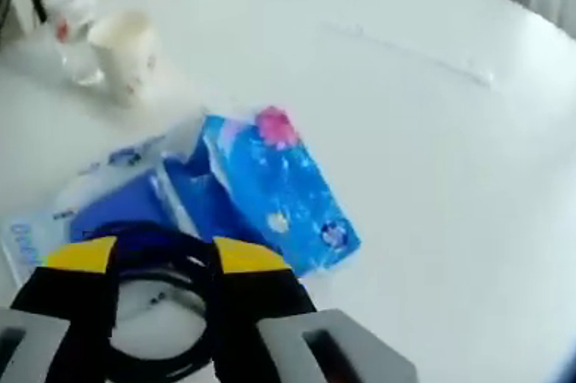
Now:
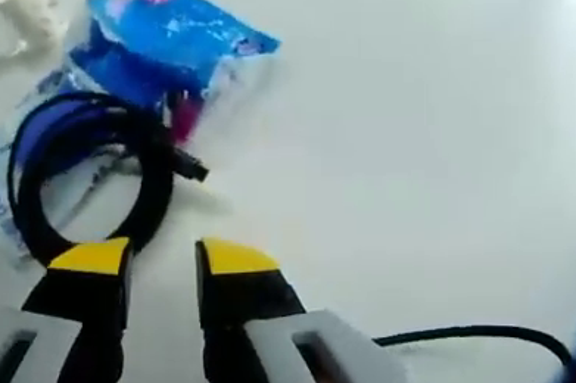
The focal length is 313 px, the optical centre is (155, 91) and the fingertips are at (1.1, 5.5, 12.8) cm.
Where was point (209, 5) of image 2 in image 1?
[315, 167]
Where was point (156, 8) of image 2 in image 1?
[266, 149]
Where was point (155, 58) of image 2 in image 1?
[253, 223]
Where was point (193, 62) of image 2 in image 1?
[282, 240]
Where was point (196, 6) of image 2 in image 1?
[305, 164]
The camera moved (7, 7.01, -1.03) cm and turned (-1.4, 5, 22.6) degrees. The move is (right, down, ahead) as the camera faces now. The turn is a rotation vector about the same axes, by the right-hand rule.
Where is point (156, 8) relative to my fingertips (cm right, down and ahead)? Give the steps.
Same point in image 1: (266, 149)
Lens distortion: too large to triangulate
Depth by eye: about 22.6 cm
Right of the camera: about 0.1 cm
Down from the camera: about -6.2 cm
Offset = (right, down, depth) - fingertips = (0.1, -6.2, 22.6) - (1.1, 5.5, 12.8) = (-1.0, -11.7, 9.8) cm
Would closing now pinch that exact spot? no
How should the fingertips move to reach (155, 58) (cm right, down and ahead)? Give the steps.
Same point in image 1: (253, 223)
Lens distortion: too large to triangulate
Depth by eye: about 18.7 cm
Right of the camera = (x - centre x) * depth / focal length = (155 - 155) * 18.7 / 313 = 0.0 cm
Down from the camera = (y - centre y) * depth / focal length = (58 - 91) * 18.7 / 313 = -2.0 cm
Offset = (right, down, depth) - fingertips = (0.0, -2.0, 18.7) - (1.1, 5.5, 12.8) = (-1.1, -7.5, 5.9) cm
Would closing now pinch that exact spot? no
